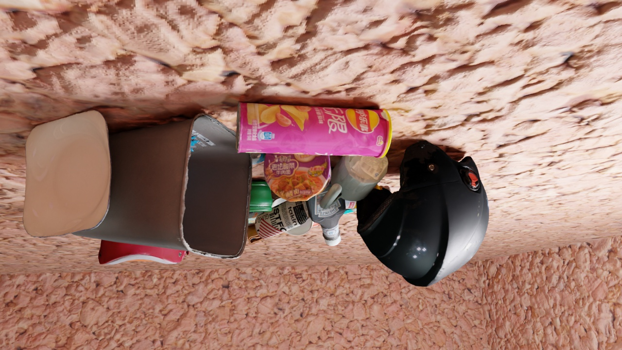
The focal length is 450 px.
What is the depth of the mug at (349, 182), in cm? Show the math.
Edges: (320, 206), (387, 158)
Actual size across the line of sight ~ 14.9 cm
Size in the image = sqrt((387 - 320)**2 + (206 - 158)**2) = 82 px
Distance = focal length * actual size / size in the image = 450 * 14.9 / 82 = 81.8 cm
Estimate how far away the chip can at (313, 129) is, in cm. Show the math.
Edges: (236, 127), (391, 135)
Actual size across the line of sight ~ 21.7 cm
Size in the image = sqrt((391 - 236)**2 + (135 - 127)**2) = 155 px
Distance = focal length * actual size / size in the image = 450 * 21.7 / 155 = 63.0 cm
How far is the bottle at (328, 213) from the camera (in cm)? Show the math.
Edges: (311, 197), (339, 242)
Actual size across the line of sight ~ 11.1 cm
Size in the image = sqrt((339 - 311)**2 + (242 - 197)**2) = 53 px
Distance = focal length * actual size / size in the image = 450 * 11.1 / 53 = 94.2 cm
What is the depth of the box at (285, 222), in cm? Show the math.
Edges: (255, 228), (307, 208)
Actual size across the line of sight ~ 13.0 cm
Size in the image = sqrt((307 - 255)**2 + (228 - 208)**2) = 56 px
Distance = focal length * actual size / size in the image = 450 * 13.0 / 56 = 104.5 cm
